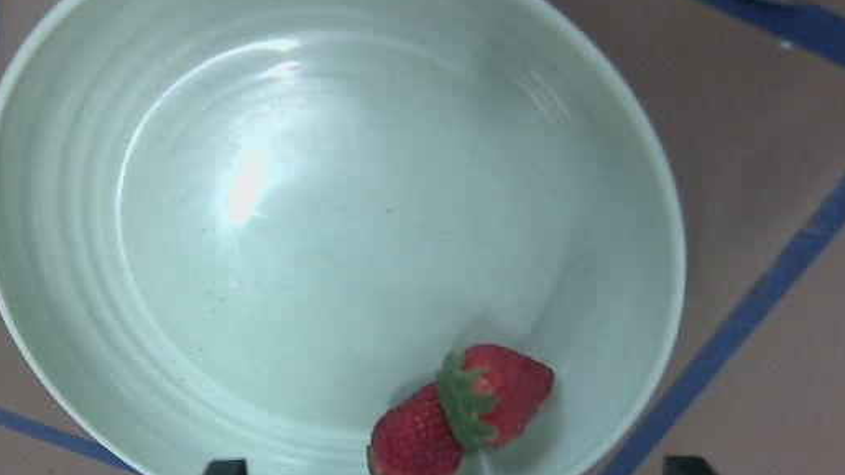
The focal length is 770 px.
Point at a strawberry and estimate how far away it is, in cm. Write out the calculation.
Pixel: (494, 388)
Endpoints: (464, 448), (509, 349)
Size in pixels = √((509 - 464)² + (448 - 349)²) = 109 px
True size ≈ 3.4 cm
Distance from the camera = focal length × true size / size in pixels = 770 × 3.4 / 109 = 24.0 cm
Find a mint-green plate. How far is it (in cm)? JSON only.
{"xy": [300, 158], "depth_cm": 21.3}
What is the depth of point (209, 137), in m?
0.212
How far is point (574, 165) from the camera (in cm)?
19.7
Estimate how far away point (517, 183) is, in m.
0.207
